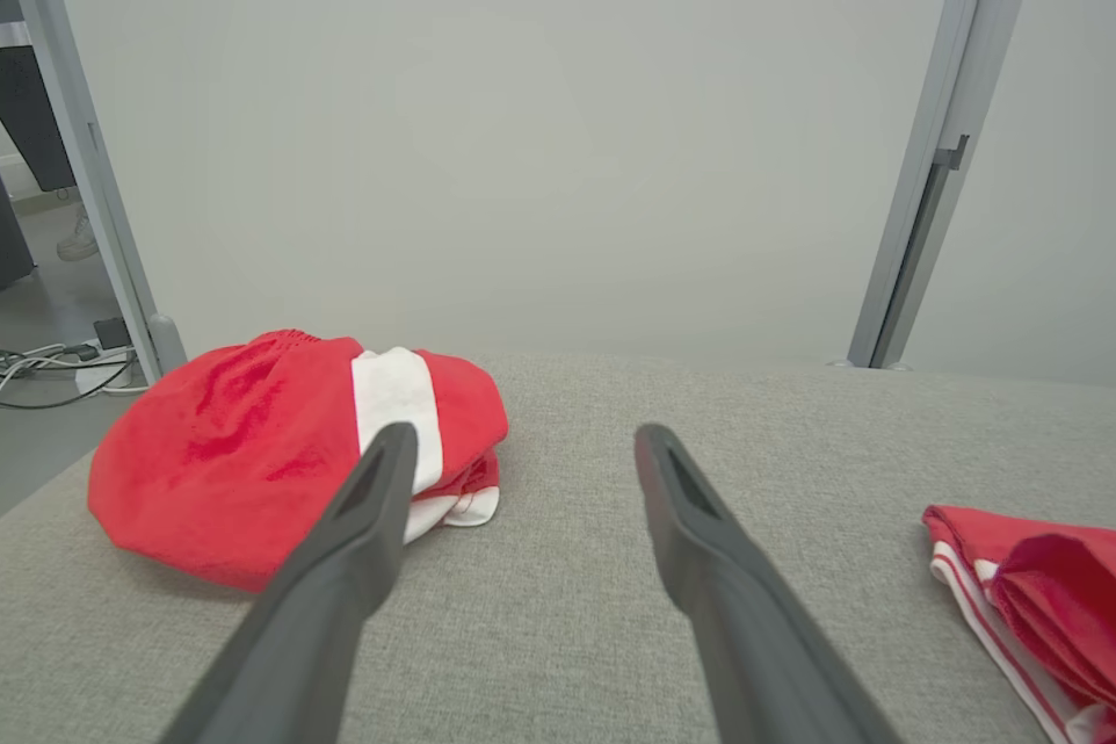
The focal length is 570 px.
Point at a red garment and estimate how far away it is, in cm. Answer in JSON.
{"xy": [226, 456], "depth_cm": 26.0}
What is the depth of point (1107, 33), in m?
0.503
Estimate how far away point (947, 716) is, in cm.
18.3
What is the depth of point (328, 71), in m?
0.631
